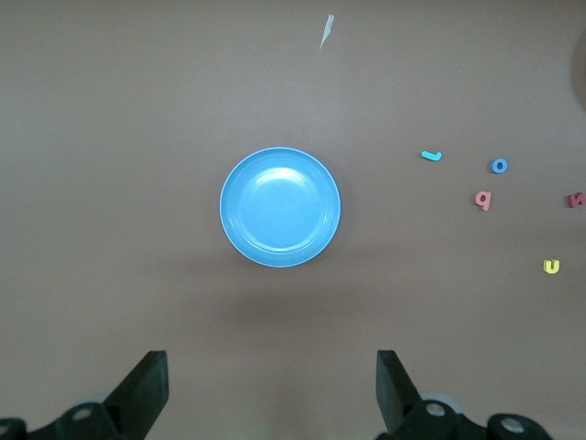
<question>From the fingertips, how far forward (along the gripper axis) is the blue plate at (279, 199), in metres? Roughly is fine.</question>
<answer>0.44 m</answer>
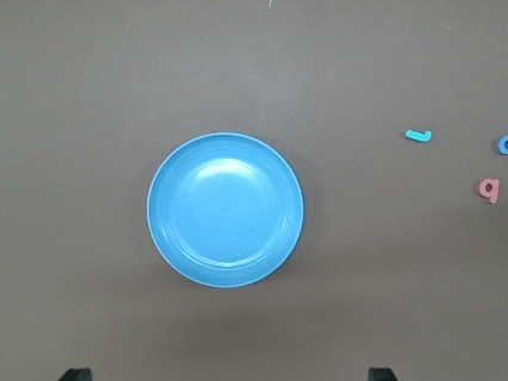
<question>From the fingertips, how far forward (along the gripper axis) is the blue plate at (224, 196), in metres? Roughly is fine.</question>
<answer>0.45 m</answer>
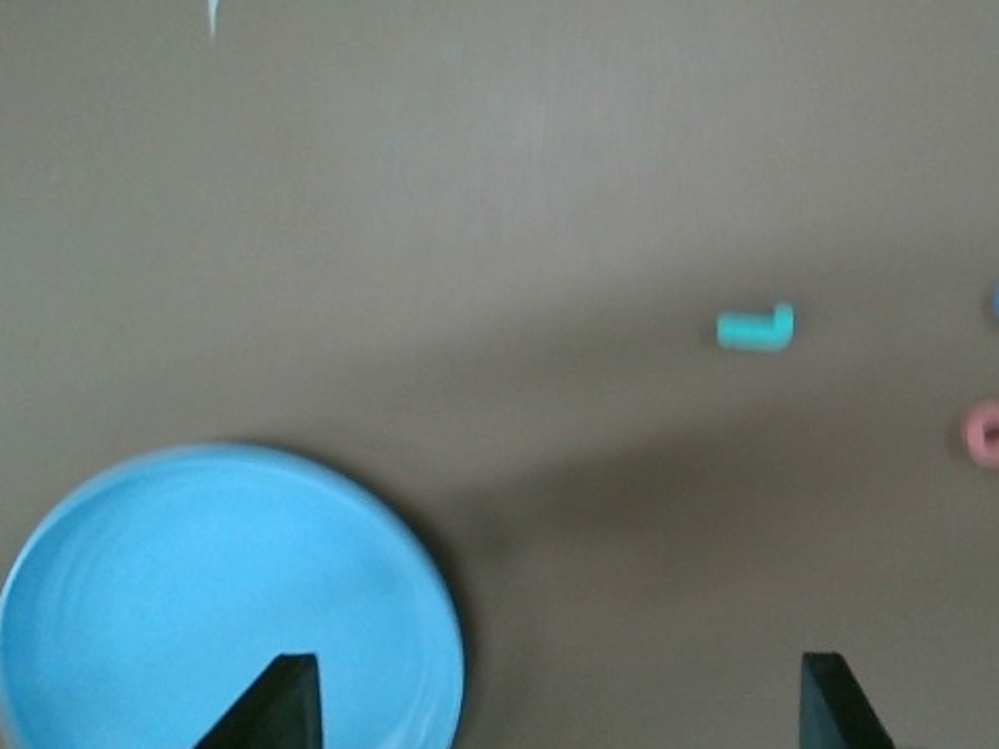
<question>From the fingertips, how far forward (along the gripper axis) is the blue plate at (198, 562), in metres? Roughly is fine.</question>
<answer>0.19 m</answer>
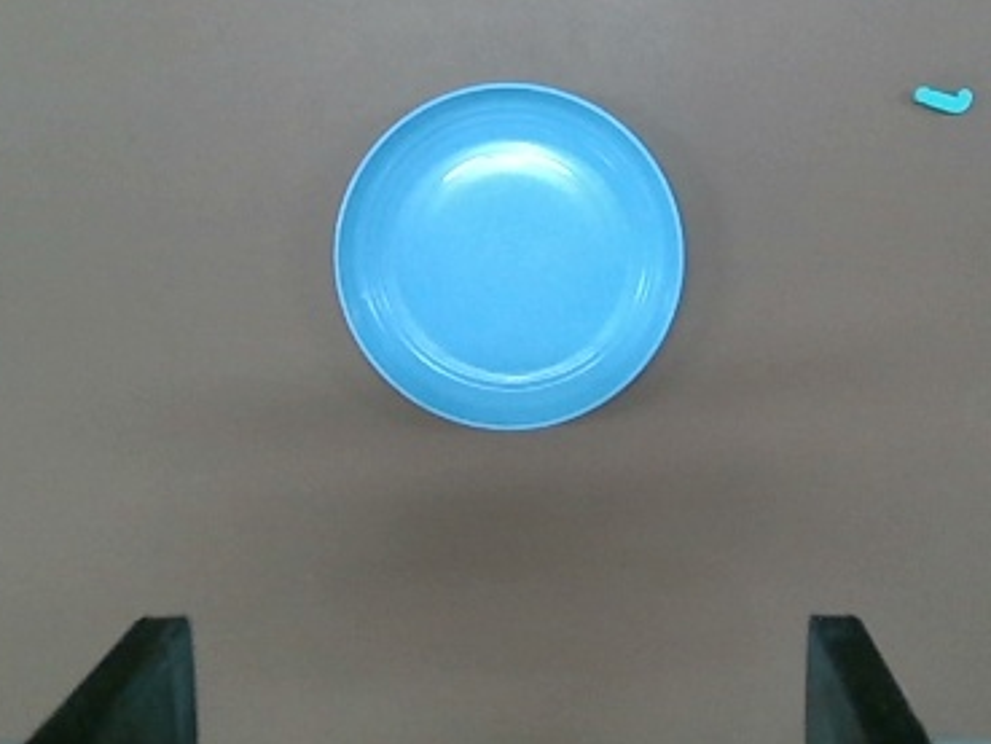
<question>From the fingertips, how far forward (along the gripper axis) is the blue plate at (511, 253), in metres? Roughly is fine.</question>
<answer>0.45 m</answer>
